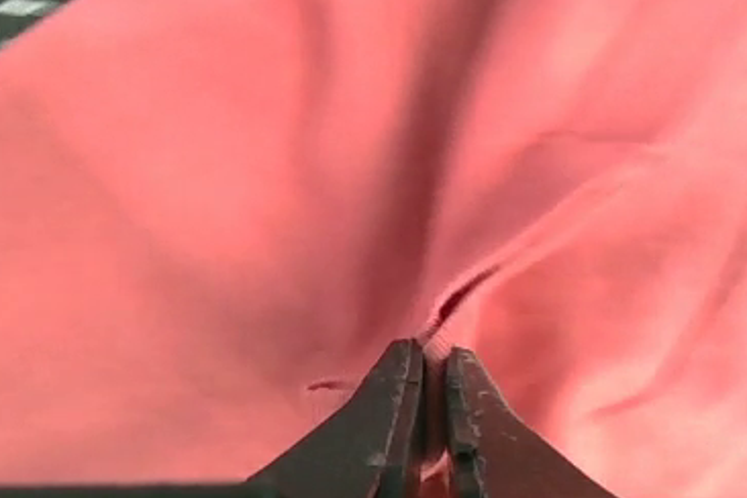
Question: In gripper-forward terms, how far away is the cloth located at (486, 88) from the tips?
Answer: 2.5 inches

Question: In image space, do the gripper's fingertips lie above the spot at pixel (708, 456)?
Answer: yes

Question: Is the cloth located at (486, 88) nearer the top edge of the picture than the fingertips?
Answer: yes

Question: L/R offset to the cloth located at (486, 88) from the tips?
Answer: 0.4 inches to the right

